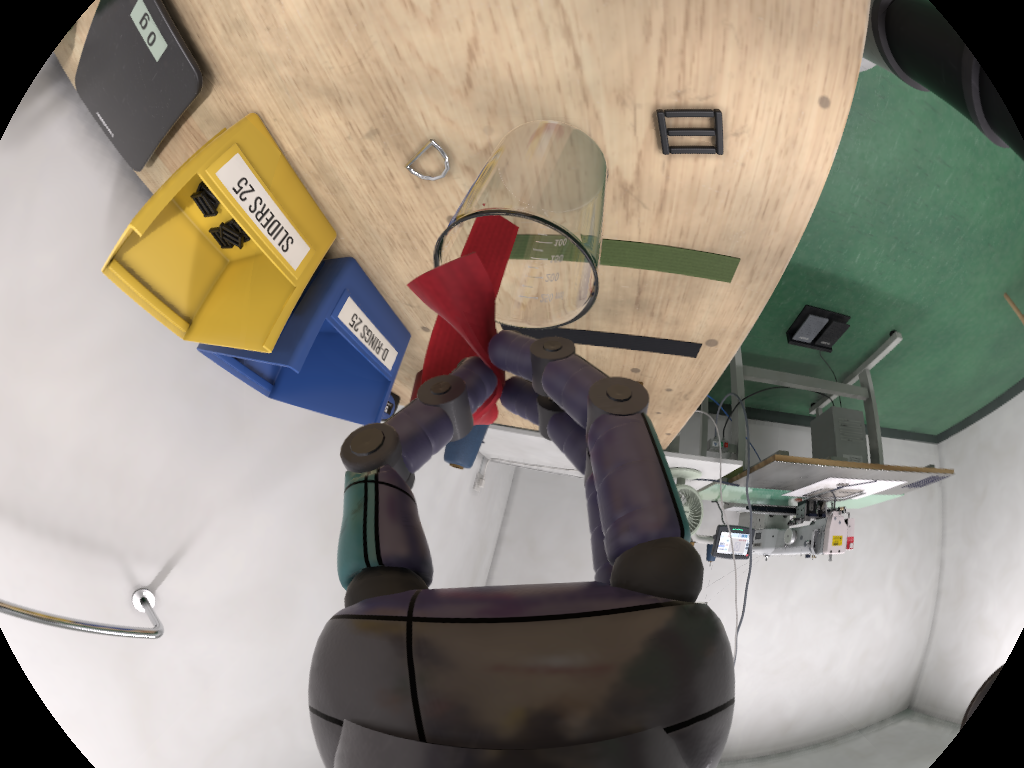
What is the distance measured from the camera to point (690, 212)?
6.77 inches

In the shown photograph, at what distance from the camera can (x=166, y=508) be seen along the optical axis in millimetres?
292

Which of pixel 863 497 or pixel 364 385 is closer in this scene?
pixel 364 385

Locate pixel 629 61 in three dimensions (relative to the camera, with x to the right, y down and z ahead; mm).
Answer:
(55, -151, 102)

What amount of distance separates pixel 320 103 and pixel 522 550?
2279mm

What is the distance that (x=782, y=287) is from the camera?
43.90 inches

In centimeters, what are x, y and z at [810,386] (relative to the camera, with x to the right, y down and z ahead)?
(152.1, 1.3, 127.5)

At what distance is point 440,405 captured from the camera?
0.076 metres

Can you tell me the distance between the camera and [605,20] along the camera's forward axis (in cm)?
8.5

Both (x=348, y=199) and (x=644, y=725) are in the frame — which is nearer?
(x=644, y=725)

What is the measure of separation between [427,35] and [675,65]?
122mm

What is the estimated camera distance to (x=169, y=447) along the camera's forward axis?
307 mm

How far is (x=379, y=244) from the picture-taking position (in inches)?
10.59

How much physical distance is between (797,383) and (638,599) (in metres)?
1.909

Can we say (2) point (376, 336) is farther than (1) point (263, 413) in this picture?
No

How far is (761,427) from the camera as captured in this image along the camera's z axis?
2.024 metres

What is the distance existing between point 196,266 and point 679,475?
1.363 meters

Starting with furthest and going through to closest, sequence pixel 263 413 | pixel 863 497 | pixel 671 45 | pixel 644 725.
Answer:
pixel 863 497 → pixel 263 413 → pixel 671 45 → pixel 644 725

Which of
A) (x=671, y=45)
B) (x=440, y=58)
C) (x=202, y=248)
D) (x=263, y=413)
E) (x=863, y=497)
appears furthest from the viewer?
(x=863, y=497)

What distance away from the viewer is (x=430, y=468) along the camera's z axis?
1126 mm

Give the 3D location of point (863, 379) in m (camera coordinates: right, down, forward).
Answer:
(2.005, -0.026, 1.208)

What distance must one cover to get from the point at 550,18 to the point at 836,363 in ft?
7.429

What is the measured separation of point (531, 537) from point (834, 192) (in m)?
2.370
